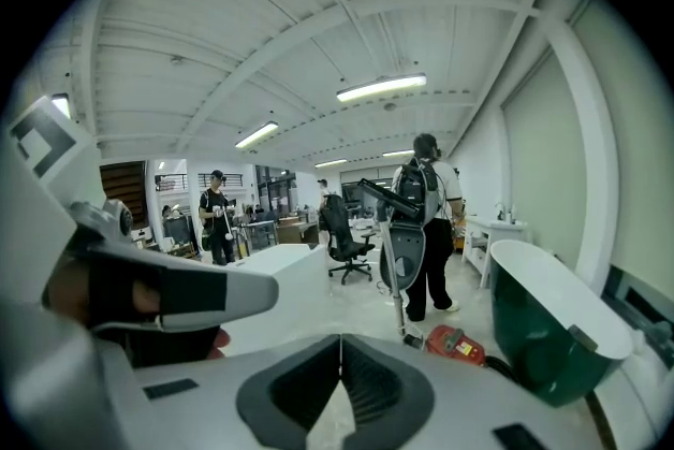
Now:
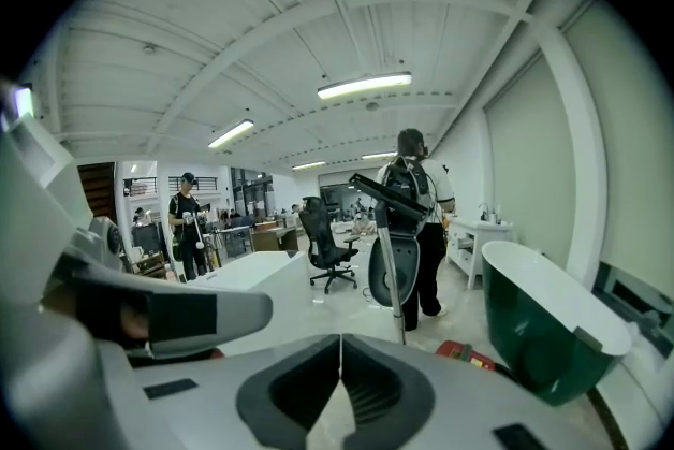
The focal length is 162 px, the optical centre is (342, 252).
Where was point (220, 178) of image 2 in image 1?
[245, 175]
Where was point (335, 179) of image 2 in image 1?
[357, 176]
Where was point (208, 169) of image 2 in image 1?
[234, 166]
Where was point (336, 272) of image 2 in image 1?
[353, 265]
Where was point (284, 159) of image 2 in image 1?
[307, 157]
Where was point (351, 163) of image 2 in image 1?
[372, 161]
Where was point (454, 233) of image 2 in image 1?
[470, 232]
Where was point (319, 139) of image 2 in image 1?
[340, 138]
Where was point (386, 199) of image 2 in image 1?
[386, 199]
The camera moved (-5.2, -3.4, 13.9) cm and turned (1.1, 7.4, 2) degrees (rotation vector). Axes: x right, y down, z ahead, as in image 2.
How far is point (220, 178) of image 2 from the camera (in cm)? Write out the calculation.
Match in image 1: (245, 175)
Lens distortion: too large to triangulate
Estimated depth ≈ 421.0 cm
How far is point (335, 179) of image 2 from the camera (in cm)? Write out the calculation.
Match in image 1: (357, 176)
Lens distortion: small
Corrected for the turn = (357, 176) rotated by (-1.1, -7.4, -2) degrees = (333, 180)
Disparity in x = 333 - 335 = -2 px, too small to triangulate
Estimated depth ≈ 489.1 cm
